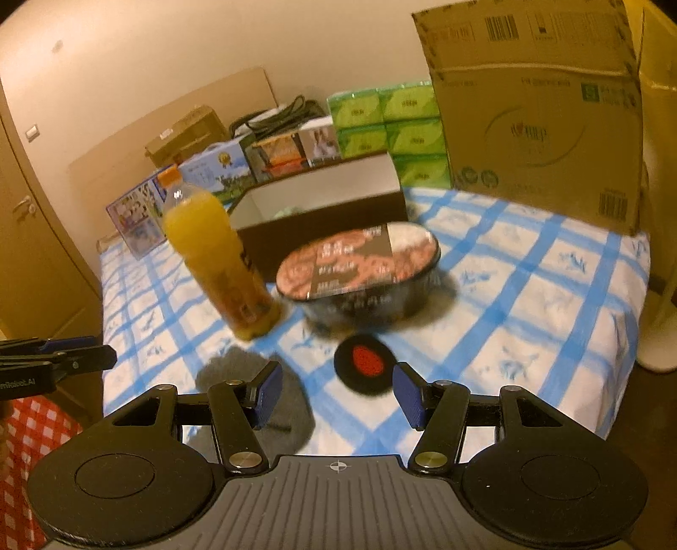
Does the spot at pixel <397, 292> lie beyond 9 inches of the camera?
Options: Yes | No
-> Yes
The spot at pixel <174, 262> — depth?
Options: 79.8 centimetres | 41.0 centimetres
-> 79.8 centimetres
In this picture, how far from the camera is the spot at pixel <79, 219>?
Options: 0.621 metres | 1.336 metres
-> 1.336 metres
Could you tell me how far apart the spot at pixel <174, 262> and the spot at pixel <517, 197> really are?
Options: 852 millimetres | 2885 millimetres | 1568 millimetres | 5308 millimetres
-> 852 millimetres
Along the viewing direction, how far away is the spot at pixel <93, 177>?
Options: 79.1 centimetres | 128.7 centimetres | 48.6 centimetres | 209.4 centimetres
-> 128.7 centimetres
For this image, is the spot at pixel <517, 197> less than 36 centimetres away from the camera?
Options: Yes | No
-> No
